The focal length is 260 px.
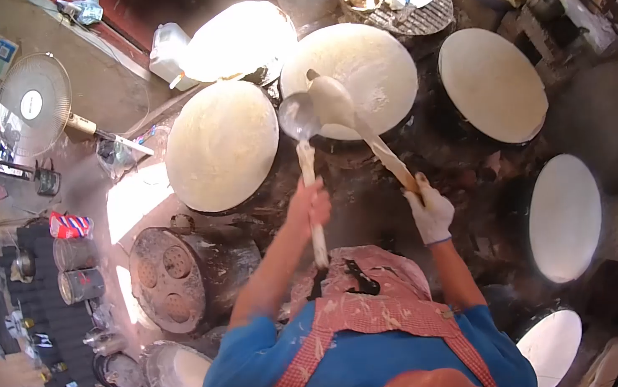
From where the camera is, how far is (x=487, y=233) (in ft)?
2.648

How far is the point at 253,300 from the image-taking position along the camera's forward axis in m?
0.406

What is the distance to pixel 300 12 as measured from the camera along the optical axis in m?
1.336

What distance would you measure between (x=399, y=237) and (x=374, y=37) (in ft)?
3.269

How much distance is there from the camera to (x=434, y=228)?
0.472 m

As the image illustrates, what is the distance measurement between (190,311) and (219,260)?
203 millimetres

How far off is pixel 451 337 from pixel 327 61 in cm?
69.0

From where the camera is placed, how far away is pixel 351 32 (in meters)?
0.650

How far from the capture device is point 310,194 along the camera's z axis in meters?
0.464

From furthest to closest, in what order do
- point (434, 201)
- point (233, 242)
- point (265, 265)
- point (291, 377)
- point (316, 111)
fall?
point (233, 242)
point (316, 111)
point (434, 201)
point (265, 265)
point (291, 377)

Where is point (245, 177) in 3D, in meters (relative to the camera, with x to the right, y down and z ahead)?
(-0.166, -0.041, 0.662)

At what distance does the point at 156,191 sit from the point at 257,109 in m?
1.444

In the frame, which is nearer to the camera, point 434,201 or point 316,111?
point 434,201

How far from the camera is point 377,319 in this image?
11.71 inches

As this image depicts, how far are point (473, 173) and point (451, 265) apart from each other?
84.7 centimetres

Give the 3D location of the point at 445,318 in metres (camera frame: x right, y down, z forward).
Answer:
(0.184, 0.175, 0.288)

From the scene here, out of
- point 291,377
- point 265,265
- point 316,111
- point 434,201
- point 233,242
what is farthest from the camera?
point 233,242

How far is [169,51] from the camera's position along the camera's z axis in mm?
1209

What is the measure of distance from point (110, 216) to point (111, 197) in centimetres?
17.3

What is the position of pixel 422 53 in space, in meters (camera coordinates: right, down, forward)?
(0.512, -0.635, 0.959)

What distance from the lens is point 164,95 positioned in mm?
1637

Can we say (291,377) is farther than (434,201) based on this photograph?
No

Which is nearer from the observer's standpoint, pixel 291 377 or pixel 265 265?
pixel 291 377
